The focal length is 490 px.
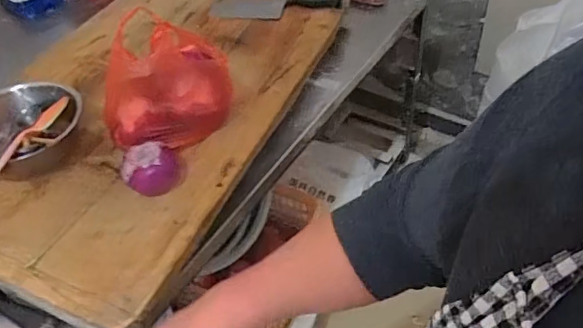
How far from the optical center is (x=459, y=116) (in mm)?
1858

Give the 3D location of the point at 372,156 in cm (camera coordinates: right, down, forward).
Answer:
(27.4, -2.4, 166.3)

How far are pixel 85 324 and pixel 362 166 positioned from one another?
2.954 feet

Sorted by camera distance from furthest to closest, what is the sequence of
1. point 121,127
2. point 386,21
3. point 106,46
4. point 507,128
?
point 386,21 > point 106,46 > point 121,127 > point 507,128

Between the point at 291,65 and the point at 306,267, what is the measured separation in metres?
0.65

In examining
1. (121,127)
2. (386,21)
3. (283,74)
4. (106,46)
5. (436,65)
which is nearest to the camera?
(121,127)

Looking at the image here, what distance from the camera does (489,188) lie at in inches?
9.70

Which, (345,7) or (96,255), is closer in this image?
(96,255)

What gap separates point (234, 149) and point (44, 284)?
0.36 meters

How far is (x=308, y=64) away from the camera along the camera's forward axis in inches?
41.00

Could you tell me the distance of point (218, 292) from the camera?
0.44m

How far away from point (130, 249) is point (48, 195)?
20.1 centimetres

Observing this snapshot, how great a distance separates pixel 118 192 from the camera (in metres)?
0.80

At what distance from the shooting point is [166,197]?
30.81 inches

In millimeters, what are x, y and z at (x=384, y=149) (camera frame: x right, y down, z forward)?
(323, -49, 1709)

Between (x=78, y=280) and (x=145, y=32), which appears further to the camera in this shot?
(x=145, y=32)

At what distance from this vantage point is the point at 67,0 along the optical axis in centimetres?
149.6

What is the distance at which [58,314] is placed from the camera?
0.69 meters

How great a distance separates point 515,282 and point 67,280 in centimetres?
65.1

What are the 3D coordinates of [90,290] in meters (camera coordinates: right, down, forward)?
(-0.279, 0.176, 0.685)

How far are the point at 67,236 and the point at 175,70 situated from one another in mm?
308

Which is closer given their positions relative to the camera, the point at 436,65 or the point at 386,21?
the point at 386,21

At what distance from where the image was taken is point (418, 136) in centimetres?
190.5
